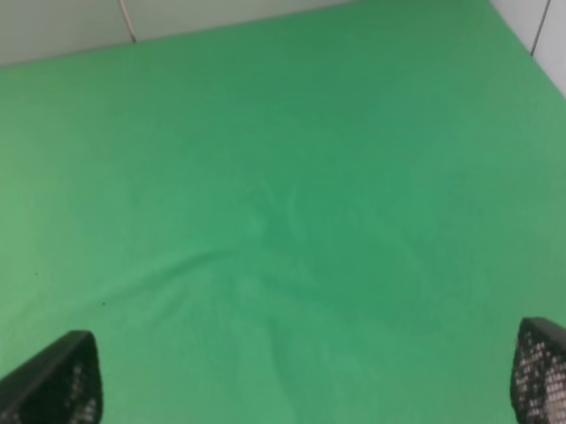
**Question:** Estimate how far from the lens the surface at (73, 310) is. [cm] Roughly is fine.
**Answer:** 42 cm

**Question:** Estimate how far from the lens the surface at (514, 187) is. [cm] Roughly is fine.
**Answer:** 46 cm

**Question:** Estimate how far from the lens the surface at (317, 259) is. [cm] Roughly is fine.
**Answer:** 43 cm

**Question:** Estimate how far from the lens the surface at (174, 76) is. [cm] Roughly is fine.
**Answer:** 60 cm

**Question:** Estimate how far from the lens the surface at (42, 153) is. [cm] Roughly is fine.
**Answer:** 54 cm

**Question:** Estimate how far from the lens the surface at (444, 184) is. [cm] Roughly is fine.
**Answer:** 47 cm

